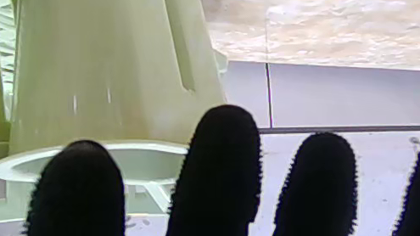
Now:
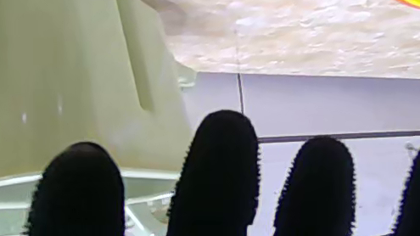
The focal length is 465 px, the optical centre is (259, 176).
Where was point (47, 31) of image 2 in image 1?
[98, 9]
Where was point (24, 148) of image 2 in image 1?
[73, 122]
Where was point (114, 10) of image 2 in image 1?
out of view
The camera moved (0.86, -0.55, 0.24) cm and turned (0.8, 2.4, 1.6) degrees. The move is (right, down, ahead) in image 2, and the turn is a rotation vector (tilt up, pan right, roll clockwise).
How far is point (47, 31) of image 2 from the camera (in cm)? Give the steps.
In image 1: (98, 9)
Lens distortion: small
Without the rotation = (98, 9) rotated by (-0.8, -2.4, -1.6) degrees = (72, 19)
Parallax in x = 72 - 47 = 25 px
Pixels from centre = 72 - 259 = -187 px
Depth = (focal length × move right - pixels from centre × move ahead) / parallax = (465 × 0.86 - (-187) × 0.24) / 25 = (399.9 - (-44.88)) / 25 = 444.78 / 25 = 17.8 cm
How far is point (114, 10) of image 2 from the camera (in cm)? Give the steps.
In image 1: out of view, so can't triangulate
Depth ≈ 21.5 cm
